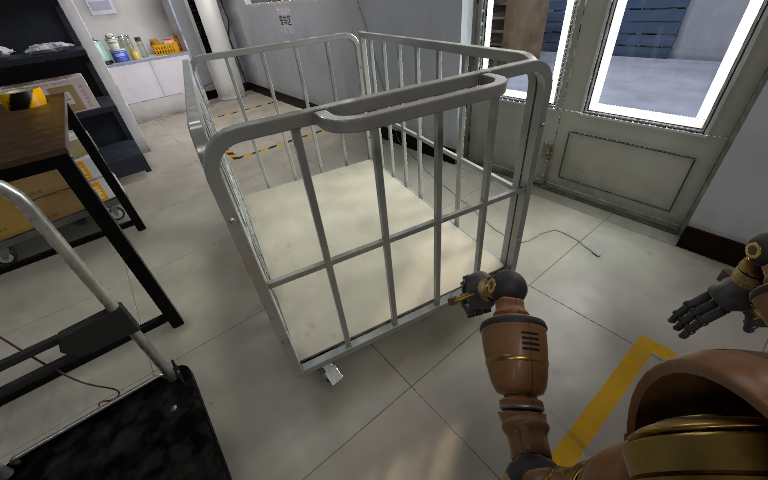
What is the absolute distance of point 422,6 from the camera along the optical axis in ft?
6.406

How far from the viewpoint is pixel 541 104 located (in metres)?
0.861

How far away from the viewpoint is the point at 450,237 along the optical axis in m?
1.389

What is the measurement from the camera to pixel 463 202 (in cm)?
189.8

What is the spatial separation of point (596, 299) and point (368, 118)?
46.13 inches

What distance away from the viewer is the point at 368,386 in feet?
3.519

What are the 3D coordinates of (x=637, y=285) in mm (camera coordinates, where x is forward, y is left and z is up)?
(1306, -987, -177)

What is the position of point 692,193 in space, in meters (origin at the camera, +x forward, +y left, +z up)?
(1.428, -1.313, 0.198)

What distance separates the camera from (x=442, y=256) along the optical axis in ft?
4.258

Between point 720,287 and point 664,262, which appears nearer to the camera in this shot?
point 720,287

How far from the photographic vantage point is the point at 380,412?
1004 mm

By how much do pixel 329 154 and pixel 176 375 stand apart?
6.561ft

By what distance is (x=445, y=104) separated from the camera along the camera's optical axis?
615 mm

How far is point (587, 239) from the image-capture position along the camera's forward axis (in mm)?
1550

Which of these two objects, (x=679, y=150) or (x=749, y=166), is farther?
(x=679, y=150)

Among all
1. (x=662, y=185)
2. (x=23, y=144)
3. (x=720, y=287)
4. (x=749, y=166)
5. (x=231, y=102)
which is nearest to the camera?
(x=720, y=287)

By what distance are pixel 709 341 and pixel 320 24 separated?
10.390 ft

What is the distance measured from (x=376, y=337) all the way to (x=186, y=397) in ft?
1.821

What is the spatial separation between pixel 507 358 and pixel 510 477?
6.78 inches

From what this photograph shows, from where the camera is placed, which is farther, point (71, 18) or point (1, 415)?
point (71, 18)

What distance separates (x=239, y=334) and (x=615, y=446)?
4.148 ft

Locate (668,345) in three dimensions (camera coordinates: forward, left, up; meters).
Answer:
(1.094, -0.928, -0.344)

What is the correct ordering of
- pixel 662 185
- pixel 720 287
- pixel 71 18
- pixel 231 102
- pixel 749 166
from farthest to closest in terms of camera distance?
pixel 231 102 → pixel 71 18 → pixel 662 185 → pixel 749 166 → pixel 720 287
